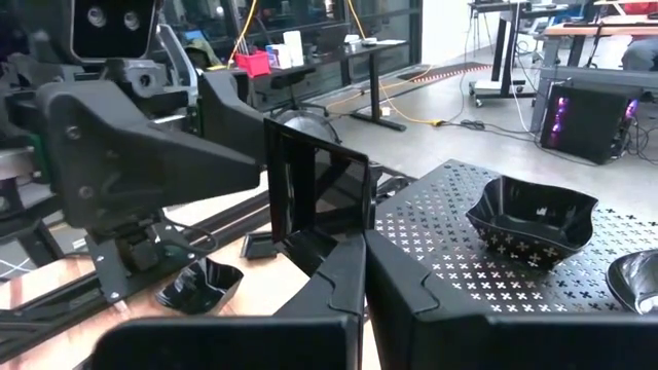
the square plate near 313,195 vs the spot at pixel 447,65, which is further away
the spot at pixel 447,65
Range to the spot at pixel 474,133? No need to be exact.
~2.9m
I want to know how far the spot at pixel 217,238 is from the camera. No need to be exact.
~0.6m
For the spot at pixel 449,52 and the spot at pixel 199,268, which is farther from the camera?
the spot at pixel 449,52
